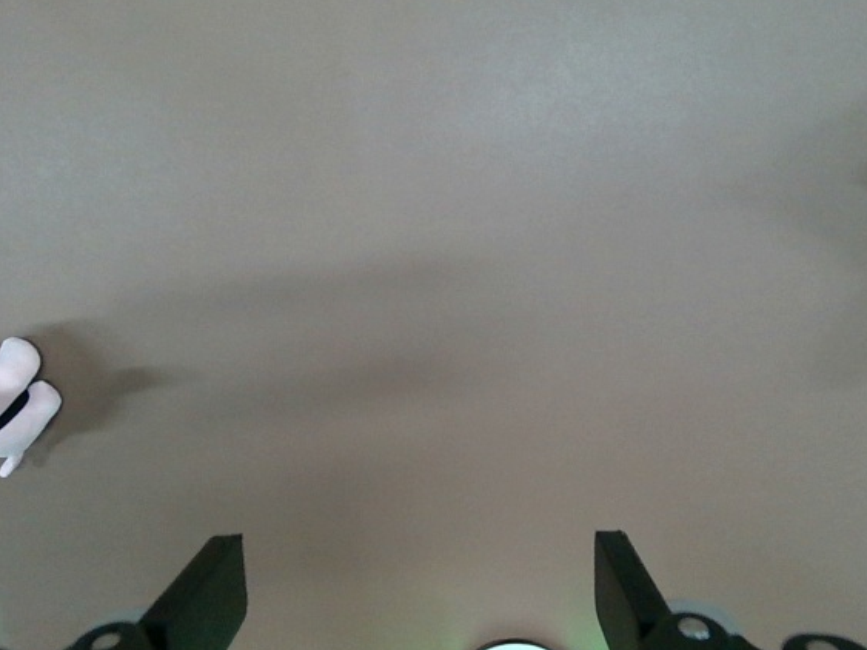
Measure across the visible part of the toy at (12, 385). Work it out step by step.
Physical span ≈ 14.5 cm
Endpoints: (12, 338), (12, 472)
Span in the image = 472 - 338 = 134 px
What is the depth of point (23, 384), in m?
0.595
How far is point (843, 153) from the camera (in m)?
0.550
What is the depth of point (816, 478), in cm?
63.4
